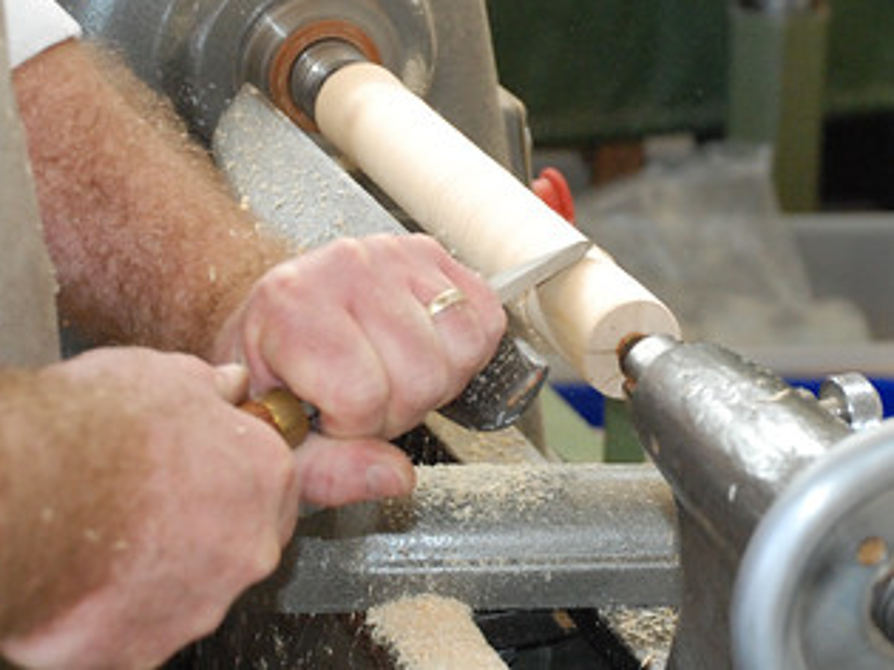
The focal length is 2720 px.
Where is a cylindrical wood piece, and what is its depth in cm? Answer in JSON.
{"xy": [486, 217], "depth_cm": 120.0}
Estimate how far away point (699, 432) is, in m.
1.019
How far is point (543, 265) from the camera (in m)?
1.162
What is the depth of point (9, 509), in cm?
98.2
